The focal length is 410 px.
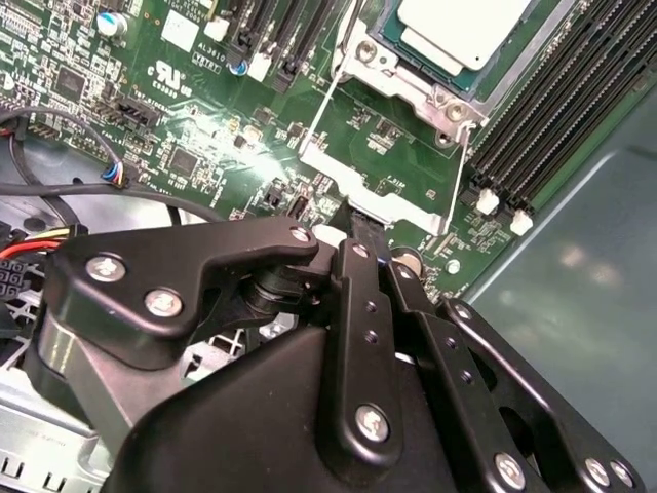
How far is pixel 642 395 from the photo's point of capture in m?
0.123

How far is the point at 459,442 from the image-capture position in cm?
7.3

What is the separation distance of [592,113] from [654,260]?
0.073 metres

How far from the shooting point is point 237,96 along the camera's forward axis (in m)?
0.181

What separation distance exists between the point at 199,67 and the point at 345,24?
6.5 centimetres

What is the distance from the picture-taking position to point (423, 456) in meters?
0.071

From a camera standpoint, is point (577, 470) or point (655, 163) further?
point (655, 163)

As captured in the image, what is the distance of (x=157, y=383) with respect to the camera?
68 millimetres

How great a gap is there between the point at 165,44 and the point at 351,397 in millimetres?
169

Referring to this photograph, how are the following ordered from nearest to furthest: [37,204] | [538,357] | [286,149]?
[538,357] → [286,149] → [37,204]

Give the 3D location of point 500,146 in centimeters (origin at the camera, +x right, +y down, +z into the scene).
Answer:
(8.0, -4.5, 18.6)

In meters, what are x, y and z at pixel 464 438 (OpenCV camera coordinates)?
(0.025, 0.035, 0.072)

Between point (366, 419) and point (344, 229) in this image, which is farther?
point (344, 229)

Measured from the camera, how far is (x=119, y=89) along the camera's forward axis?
0.182 meters

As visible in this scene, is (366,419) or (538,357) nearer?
(366,419)

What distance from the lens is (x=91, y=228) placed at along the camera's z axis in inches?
9.10

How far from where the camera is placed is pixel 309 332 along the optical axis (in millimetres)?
89

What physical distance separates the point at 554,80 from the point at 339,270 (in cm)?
13.6

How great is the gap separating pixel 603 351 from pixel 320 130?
0.465 feet

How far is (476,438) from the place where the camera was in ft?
0.234

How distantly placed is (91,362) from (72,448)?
0.147 meters

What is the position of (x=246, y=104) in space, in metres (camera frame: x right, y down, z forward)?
(-0.036, -0.063, 0.183)

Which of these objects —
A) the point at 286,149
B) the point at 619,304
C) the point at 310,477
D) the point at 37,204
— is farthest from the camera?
the point at 37,204
